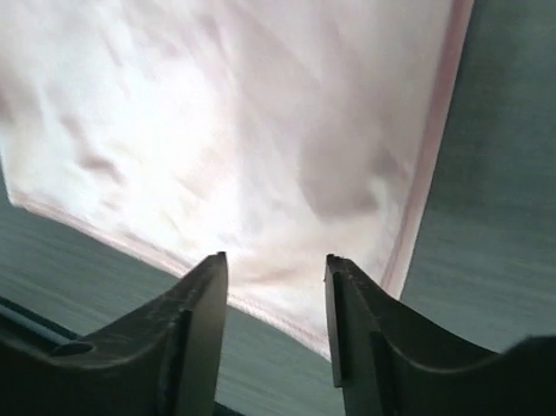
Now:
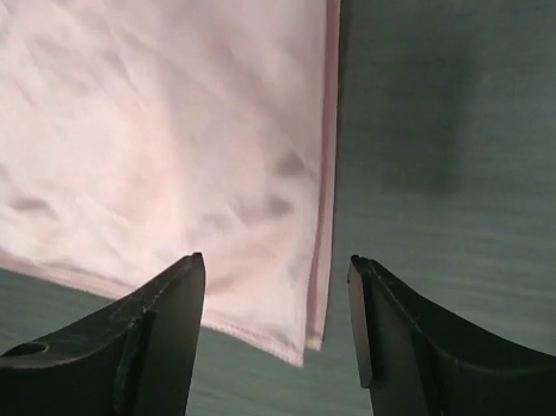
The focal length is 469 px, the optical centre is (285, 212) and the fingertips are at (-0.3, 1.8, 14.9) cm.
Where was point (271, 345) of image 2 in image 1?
[322, 346]
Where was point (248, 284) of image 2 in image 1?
[310, 280]
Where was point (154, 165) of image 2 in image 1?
[232, 141]
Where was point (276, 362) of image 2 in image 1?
[327, 365]
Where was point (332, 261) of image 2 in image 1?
[409, 268]
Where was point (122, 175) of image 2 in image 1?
[196, 148]
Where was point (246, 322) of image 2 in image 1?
[300, 320]
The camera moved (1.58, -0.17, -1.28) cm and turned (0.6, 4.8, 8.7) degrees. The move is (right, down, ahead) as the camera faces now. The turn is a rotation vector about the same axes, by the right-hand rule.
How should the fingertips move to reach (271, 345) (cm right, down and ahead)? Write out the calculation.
Same point in image 1: (322, 346)
Lens distortion: small
Without the rotation = (322, 346) rotated by (-0.6, -4.8, -8.7) degrees = (303, 346)
Disparity in x = 303 - 271 = 32 px
Pixels from centre = 303 - 285 = 18 px
Depth = (focal length * move right - pixels from centre * move ahead) / disparity = (469 * 1.58 - 18 * (-1.28)) / 32 = (741.02 - (-23.04)) / 32 = 764.06 / 32 = 23.9 cm
Right of the camera = (x - centre x) * depth / focal length = (271 - 285) * 23.9 / 469 = -0.7 cm
Down from the camera = (y - centre y) * depth / focal length = (345 - 212) * 23.9 / 469 = 6.8 cm
From the fingertips = (right, down, depth) - fingertips = (-0.7, 6.8, 23.9) - (-0.3, 1.8, 14.9) = (-0.4, 5.0, 9.0) cm
Between the fingers? no
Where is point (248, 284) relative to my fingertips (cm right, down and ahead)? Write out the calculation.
Same point in image 1: (310, 280)
Lens distortion: small
Without the rotation = (310, 280) rotated by (-0.6, -4.8, -8.7) degrees = (281, 283)
Disparity in x = 281 - 248 = 33 px
Pixels from centre = 281 - 285 = -4 px
Depth = (focal length * move right - pixels from centre * move ahead) / disparity = (469 * 1.58 - (-4) * (-1.28)) / 33 = (741.02 - 5.12) / 33 = 735.9 / 33 = 22.3 cm
Right of the camera = (x - centre x) * depth / focal length = (248 - 285) * 22.3 / 469 = -1.8 cm
Down from the camera = (y - centre y) * depth / focal length = (284 - 212) * 22.3 / 469 = 3.4 cm
From the fingertips = (right, down, depth) - fingertips = (-1.8, 3.4, 22.3) - (-0.3, 1.8, 14.9) = (-1.5, 1.6, 7.4) cm
Between the fingers? no
